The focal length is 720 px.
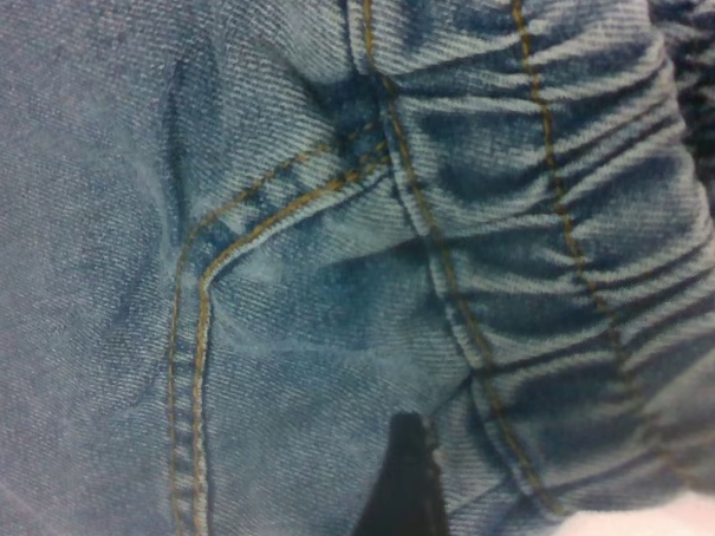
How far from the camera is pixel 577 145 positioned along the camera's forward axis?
13.9cm

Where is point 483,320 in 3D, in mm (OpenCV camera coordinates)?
(27, 11, 154)

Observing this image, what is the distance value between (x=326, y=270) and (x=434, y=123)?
0.04 metres

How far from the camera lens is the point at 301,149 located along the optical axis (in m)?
0.16

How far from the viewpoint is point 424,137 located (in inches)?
5.85

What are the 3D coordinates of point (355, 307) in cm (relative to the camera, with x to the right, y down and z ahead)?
(-0.1, 0.9, 16.4)

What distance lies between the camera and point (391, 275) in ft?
0.53

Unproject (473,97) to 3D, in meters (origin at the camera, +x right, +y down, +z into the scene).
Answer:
(0.023, -0.034, 0.145)

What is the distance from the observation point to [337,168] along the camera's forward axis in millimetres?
156

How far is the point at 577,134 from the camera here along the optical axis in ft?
0.46

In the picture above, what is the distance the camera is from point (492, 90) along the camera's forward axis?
144 mm

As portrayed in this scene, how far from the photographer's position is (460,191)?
148mm

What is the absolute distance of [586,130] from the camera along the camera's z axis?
13.8cm
